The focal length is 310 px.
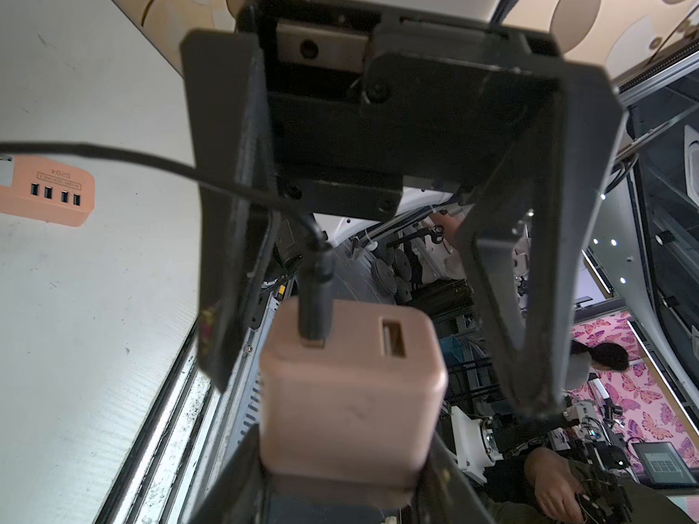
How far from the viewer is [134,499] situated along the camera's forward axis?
281mm

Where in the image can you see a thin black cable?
[115, 155]

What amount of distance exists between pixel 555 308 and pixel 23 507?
371 millimetres

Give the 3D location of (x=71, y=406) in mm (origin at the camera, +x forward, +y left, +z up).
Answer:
(270, 248, -120)

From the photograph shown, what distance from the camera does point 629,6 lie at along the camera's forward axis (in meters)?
0.510

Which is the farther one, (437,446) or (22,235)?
(22,235)

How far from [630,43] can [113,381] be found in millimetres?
877

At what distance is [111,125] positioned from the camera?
0.397 m

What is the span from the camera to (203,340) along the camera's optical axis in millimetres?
75

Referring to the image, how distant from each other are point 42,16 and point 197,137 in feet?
1.706

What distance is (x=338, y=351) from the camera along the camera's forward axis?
0.233 ft

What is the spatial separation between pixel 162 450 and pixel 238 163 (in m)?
0.350

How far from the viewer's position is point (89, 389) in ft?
0.931

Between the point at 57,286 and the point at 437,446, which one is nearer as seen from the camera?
the point at 437,446

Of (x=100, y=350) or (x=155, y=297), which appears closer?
(x=100, y=350)

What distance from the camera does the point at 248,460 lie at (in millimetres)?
76

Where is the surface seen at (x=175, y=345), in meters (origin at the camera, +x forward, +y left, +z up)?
(0.364, 0.207, -0.092)

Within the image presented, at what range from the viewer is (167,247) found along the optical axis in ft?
1.316
